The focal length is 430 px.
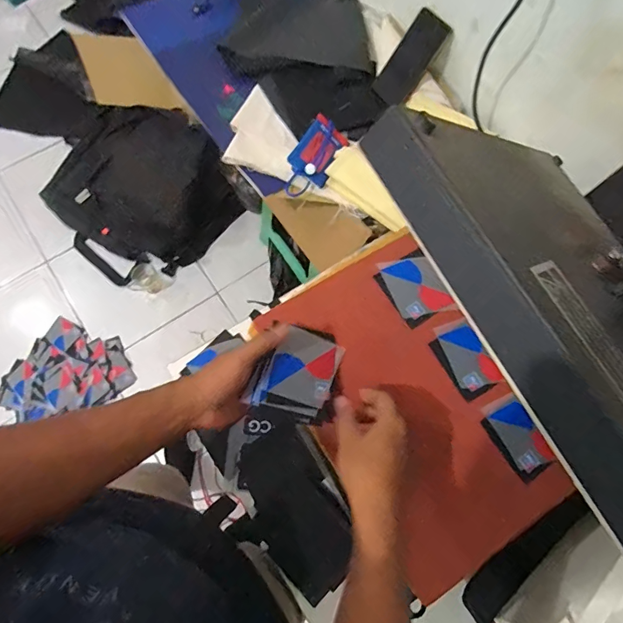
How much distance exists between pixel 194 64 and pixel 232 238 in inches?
22.03

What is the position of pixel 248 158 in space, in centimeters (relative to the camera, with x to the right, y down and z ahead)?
(-11.4, -27.6, 77.5)

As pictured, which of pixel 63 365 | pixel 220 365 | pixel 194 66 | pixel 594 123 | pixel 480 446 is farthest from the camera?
pixel 63 365

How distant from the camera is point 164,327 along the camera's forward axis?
133.0cm

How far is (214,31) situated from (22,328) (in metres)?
1.141

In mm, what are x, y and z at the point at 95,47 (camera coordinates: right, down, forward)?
(-754, -923, 1513)

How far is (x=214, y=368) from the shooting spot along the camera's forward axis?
44.1cm

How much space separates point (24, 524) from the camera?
1.109 ft

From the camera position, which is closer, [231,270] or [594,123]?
[594,123]

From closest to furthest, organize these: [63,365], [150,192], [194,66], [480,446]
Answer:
[480,446] → [194,66] → [63,365] → [150,192]

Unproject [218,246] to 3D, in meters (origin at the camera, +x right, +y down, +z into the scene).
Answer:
(-0.300, -0.211, 1.389)

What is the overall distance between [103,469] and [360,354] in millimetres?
323

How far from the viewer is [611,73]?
56.8 centimetres

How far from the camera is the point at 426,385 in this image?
0.554 metres

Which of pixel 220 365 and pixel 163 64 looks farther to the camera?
pixel 163 64

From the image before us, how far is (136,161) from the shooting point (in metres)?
1.396

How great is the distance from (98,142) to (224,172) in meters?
0.427

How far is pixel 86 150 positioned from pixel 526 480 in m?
1.549

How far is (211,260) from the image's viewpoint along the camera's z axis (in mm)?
1371

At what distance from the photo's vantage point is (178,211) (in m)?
1.410

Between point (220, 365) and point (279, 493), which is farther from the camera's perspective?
point (279, 493)

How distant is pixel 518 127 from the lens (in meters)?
0.708

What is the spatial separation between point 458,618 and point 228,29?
1156mm
